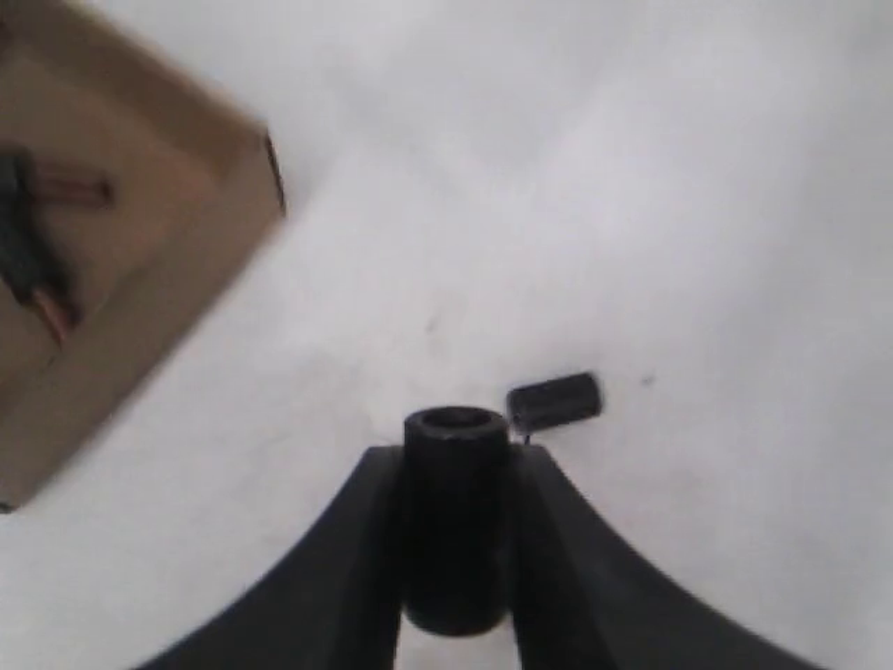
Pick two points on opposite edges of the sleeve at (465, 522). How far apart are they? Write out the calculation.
True size ≈ 1.6 cm
Opposite edges: (405, 522), (507, 522)
Size in the image = 507 − 405 = 102 px
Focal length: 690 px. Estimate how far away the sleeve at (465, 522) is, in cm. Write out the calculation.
Depth = focal length × true size ÷ size in the image = 690 × 1.6 ÷ 102 = 10.8 cm
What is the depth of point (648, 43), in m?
0.453
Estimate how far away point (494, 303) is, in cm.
33.6
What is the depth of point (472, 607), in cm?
10.6
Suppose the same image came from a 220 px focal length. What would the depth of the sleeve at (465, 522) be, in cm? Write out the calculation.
Depth = focal length × true size ÷ size in the image = 220 × 1.6 ÷ 102 = 3.5 cm
